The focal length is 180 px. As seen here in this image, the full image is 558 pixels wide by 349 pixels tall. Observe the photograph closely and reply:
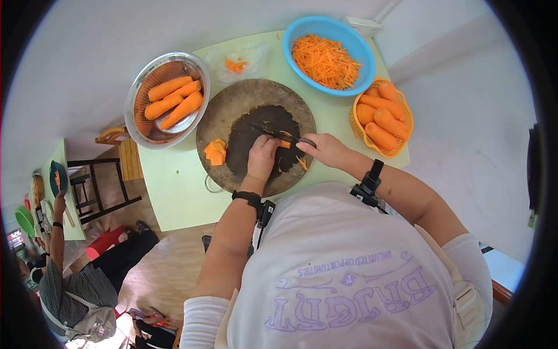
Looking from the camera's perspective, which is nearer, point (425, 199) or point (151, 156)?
point (425, 199)

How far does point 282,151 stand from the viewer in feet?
1.628

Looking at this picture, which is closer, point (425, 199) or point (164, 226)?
point (425, 199)

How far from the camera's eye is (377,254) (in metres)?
0.156

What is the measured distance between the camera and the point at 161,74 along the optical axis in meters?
0.450

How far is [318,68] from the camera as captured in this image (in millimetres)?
432

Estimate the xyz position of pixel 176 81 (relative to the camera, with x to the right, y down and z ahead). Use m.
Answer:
(-0.297, -0.279, 0.462)

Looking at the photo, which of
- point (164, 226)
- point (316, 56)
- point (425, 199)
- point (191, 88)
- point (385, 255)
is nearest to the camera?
point (385, 255)

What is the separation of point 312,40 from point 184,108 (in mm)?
456

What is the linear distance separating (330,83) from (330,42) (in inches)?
7.14

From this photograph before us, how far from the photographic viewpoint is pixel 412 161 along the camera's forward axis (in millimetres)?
1864

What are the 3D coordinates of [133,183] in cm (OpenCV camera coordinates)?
(-129.5, 14.0, 132.5)

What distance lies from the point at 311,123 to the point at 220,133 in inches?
10.08

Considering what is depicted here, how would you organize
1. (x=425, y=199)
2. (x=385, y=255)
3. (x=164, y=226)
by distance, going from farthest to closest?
(x=164, y=226) > (x=425, y=199) > (x=385, y=255)

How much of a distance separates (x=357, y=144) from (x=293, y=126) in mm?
233

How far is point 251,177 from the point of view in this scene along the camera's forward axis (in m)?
0.442

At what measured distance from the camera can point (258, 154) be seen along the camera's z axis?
42.8 cm

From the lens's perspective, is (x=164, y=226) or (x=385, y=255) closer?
(x=385, y=255)

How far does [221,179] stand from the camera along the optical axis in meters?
0.491

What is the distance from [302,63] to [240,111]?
0.236 m

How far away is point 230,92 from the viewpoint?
474 millimetres

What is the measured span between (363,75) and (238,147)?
455 millimetres

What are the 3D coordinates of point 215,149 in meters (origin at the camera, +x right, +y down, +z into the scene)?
(-0.142, -0.050, 0.452)
